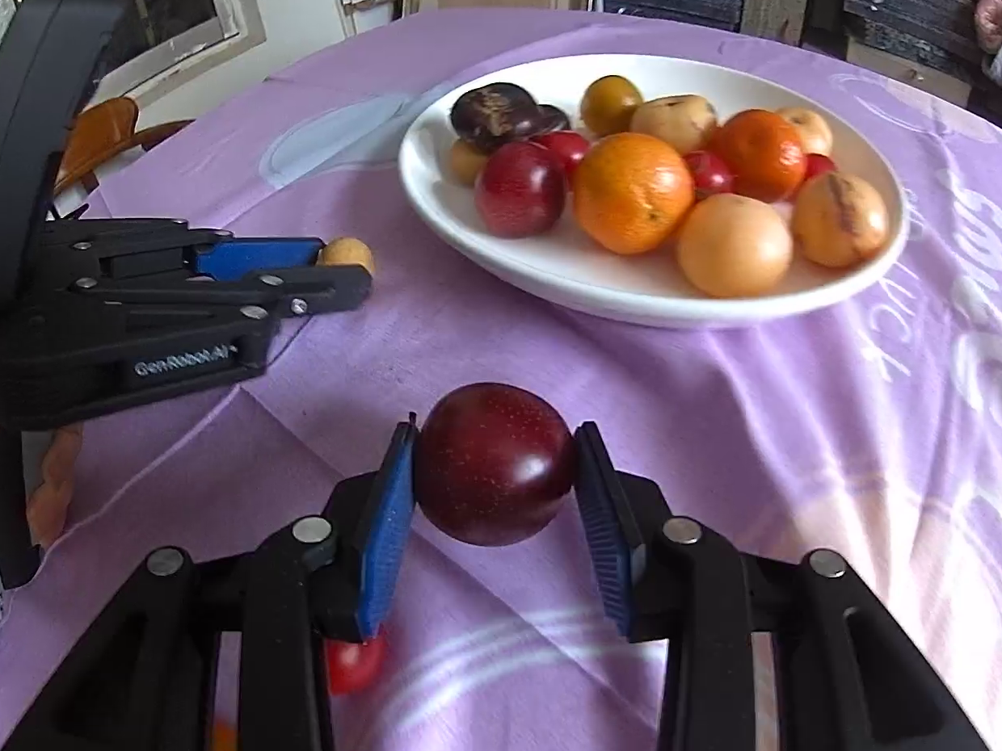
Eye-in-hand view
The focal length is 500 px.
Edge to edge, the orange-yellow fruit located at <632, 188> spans 4 cm.
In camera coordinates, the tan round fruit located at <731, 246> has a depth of 16 cm.
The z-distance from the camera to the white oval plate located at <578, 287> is 15 cm.
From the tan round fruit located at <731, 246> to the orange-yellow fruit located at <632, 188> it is 4 cm.
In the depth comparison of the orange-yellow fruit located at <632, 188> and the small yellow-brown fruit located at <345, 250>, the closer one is the orange-yellow fruit.
